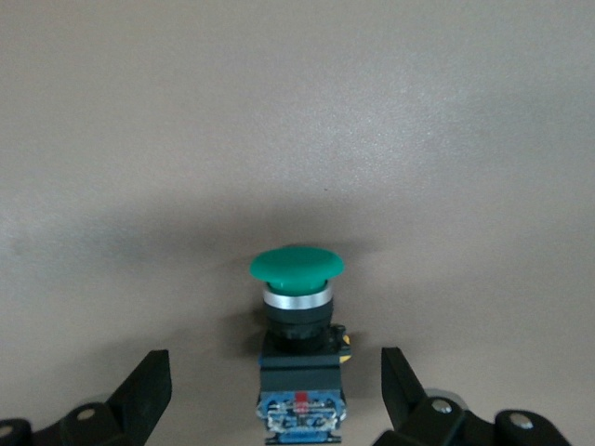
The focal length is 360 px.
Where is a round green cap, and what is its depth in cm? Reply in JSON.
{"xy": [294, 269], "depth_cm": 14.9}
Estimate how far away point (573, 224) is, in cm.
16.8
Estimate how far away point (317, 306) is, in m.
0.148
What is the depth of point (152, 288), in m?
0.171
